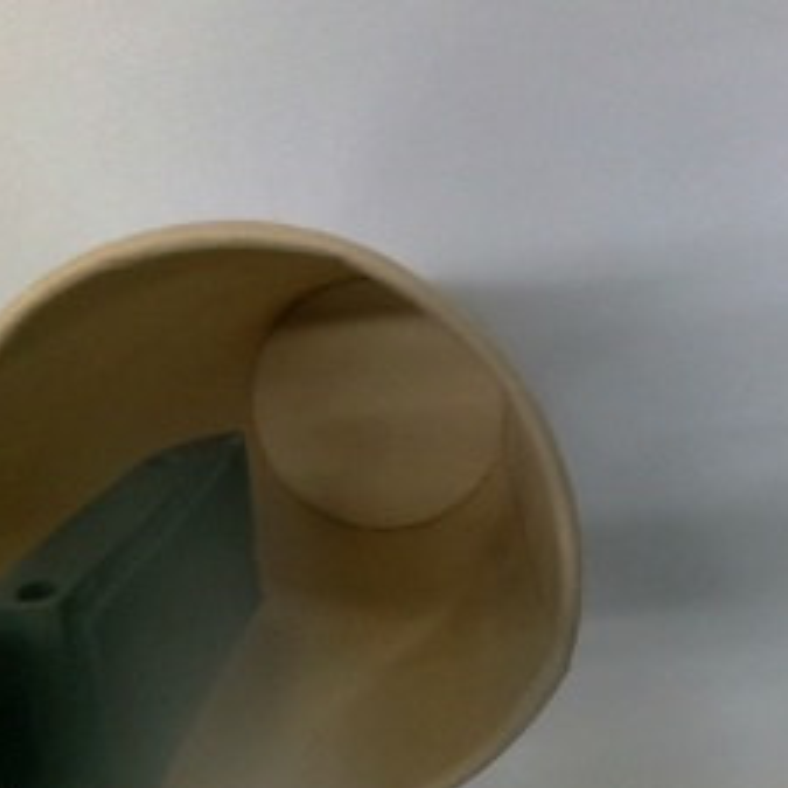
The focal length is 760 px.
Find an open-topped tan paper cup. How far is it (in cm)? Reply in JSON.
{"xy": [215, 327], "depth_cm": 12.8}
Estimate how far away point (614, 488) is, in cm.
16.6
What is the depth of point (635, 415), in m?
0.162
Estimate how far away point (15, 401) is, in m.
0.089
